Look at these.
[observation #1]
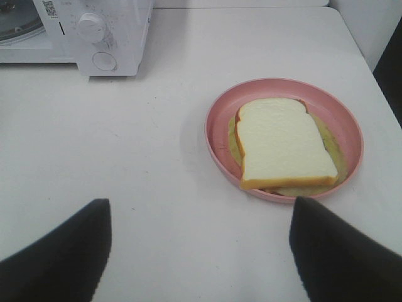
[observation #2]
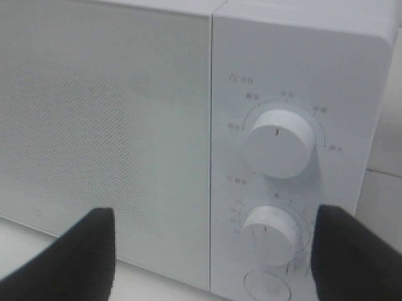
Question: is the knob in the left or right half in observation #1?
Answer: Left

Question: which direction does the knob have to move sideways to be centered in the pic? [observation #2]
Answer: Left

